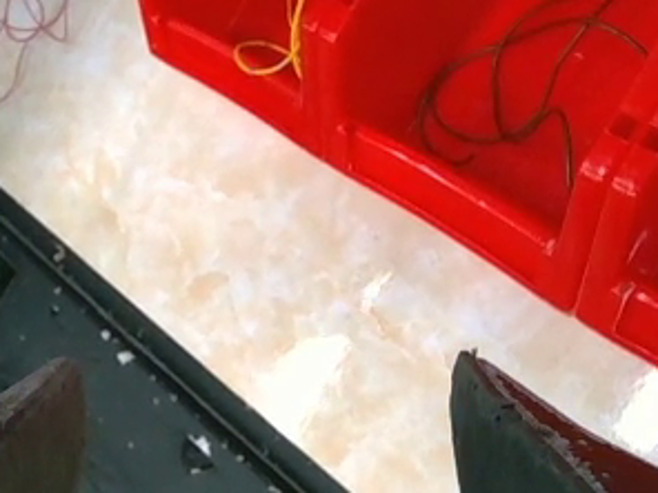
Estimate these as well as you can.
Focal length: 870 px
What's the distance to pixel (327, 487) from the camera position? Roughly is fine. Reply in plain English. From where the picture was taken, pixel (327, 487) is about 14 in away.
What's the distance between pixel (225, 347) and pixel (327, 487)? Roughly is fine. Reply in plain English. Pixel (327, 487) lies at a distance from pixel (225, 347) of about 3 in.
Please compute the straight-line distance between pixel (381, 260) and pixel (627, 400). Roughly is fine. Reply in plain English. Taking depth into account, pixel (381, 260) and pixel (627, 400) are 5 in apart.
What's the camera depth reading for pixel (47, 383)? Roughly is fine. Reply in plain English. From the viewpoint of this photo, pixel (47, 383) is 5 in away.
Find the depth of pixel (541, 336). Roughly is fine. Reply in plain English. The depth of pixel (541, 336) is 13 in.
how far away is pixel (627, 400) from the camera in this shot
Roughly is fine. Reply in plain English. Measured from the camera, pixel (627, 400) is 13 in away.
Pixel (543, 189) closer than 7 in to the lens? no
